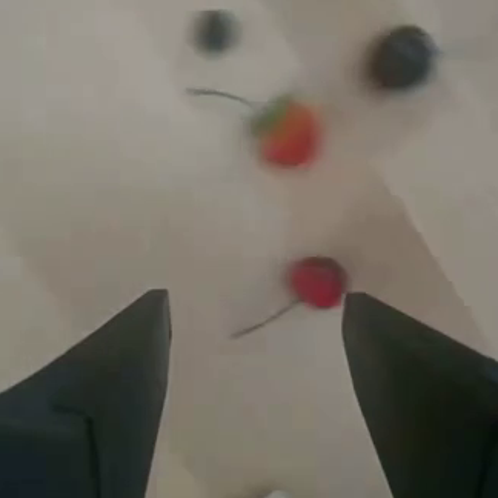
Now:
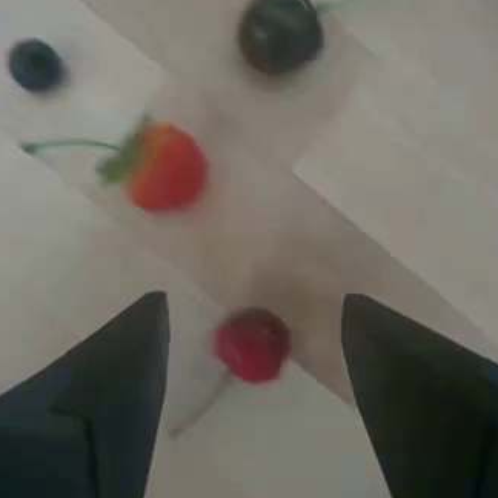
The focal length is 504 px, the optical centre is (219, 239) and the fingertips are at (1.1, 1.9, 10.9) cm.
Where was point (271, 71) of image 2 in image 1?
[381, 85]
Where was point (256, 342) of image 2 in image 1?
[321, 280]
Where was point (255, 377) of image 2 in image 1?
[317, 304]
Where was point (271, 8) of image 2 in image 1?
[399, 42]
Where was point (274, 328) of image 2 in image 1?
[337, 273]
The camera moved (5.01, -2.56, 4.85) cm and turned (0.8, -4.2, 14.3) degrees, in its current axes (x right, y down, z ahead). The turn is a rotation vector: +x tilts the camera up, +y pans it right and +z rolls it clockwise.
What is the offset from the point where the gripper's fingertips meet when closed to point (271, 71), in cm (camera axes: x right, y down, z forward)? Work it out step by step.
In image 1: (381, 85)
Lens distortion: small
Corrected for the turn = (381, 85) rotated by (-0.8, 4.2, -14.3) degrees = (378, 49)
Shift in x = 378 − 271 = 107 px
Pixels from centre = 378 − 219 = 159 px
Depth = (focal length × move right − pixels from centre × move ahead) / shift = (504 × 5.01 − 159 × 4.85) / 107 = (2525.04 − 771.15) / 107 = 1753.89 / 107 = 16.4 cm
Right of the camera = (x − centre x) × depth / focal length = (271 − 219) × 16.4 / 504 = 1.7 cm
Down from the camera = (y − centre y) × depth / focal length = (71 − 239) × 16.4 / 504 = -5.5 cm
Offset = (right, down, depth) − fingertips = (1.7, -5.5, 16.4) − (1.1, 1.9, 10.9) = (0.6, -7.4, 5.5) cm
Is that point where the fingertips would close? no
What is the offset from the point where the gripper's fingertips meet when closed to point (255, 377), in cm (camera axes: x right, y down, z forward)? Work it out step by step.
In image 1: (317, 304)
Lens distortion: small
Corrected for the turn = (317, 304) rotated by (-0.8, 4.2, -14.3) degrees = (370, 281)
Shift in x = 370 − 255 = 115 px
Pixels from centre = 370 − 219 = 151 px
Depth = (focal length × move right − pixels from centre × move ahead) / shift = (504 × 5.01 − 151 × 4.85) / 115 = (2525.04 − 732.35) / 115 = 1792.69 / 115 = 15.6 cm
Right of the camera = (x − centre x) × depth / focal length = (255 − 219) × 15.6 / 504 = 1.1 cm
Down from the camera = (y − centre y) × depth / focal length = (377 − 239) × 15.6 / 504 = 4.3 cm
Offset = (right, down, depth) − fingertips = (1.1, 4.3, 15.6) − (1.1, 1.9, 10.9) = (0.0, 2.4, 4.7) cm
Is that point where the fingertips would close? no
